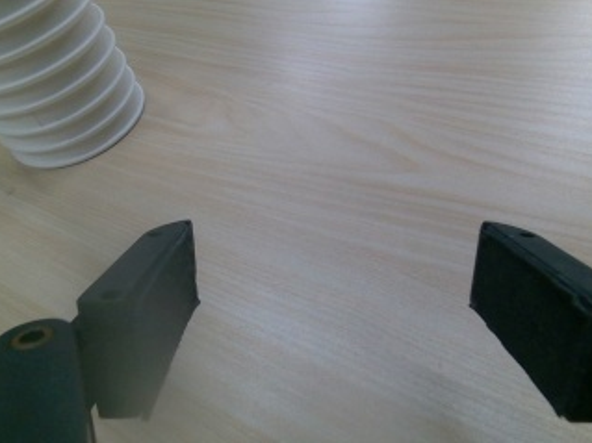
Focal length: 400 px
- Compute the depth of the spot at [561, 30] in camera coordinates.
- 24.0 cm, roughly.
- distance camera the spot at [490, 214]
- 17.2 cm, roughly.
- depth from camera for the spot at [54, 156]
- 22.8 cm from the camera.
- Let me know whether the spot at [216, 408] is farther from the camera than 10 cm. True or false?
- True.
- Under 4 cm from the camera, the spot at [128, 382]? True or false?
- False.
